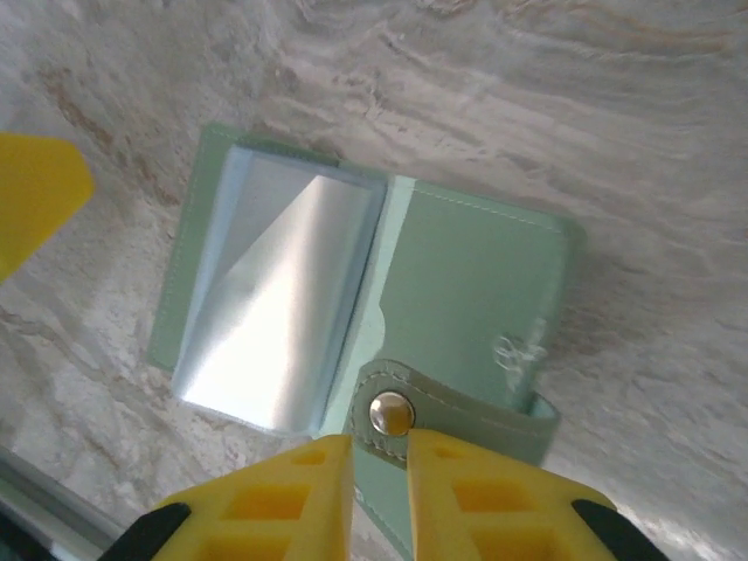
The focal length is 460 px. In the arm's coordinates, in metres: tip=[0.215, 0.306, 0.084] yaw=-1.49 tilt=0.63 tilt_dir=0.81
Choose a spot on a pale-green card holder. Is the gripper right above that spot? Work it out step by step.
Pale-green card holder: at (452, 324)
Where the gripper would land: (380, 453)
Offset right in the picture ≈ -0.003 m
Offset up in the picture ≈ 0.021 m
Picture right, in the arm's axes = (cos(yaw), sin(yaw)) = (cos(-1.49), sin(-1.49)) = (0.081, -0.997)
Picture up, in the arm's axes = (-sin(yaw), cos(yaw)) = (0.997, 0.081)
Move = offset right * picture right + offset up * picture up = -0.003 * (0.081, -0.997) + 0.021 * (0.997, 0.081) = (0.021, 0.005) m
New position = tip + move = (0.215, 0.306) + (0.021, 0.005) = (0.236, 0.311) m
Distance to move = sqrt(0.021^2 + 0.005^2) = 0.022 m
Lined up (within 0.02 m)? 0.022 >= 0.02, so no
